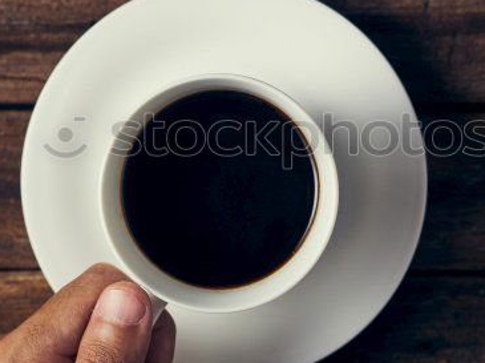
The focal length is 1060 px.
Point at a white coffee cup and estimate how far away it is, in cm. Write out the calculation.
Location: (199, 294)
Endpoints: (112, 246), (332, 156)
Size in pixels = √((332 - 112)² + (246 - 156)²) = 238 px
True size ≈ 8.4 cm
Distance = focal length · true size / size in pixels = 1060 · 8.4 / 238 = 37.4 cm
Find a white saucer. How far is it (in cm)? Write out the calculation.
Location: (271, 59)
Endpoints: (84, 35), (391, 290)
Size in pixels = √((391 - 84)² + (290 - 35)²) = 399 px
True size ≈ 14.9 cm
Distance = focal length · true size / size in pixels = 1060 · 14.9 / 399 = 39.6 cm
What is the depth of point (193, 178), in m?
0.396
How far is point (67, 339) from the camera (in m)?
0.378
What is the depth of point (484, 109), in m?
0.441
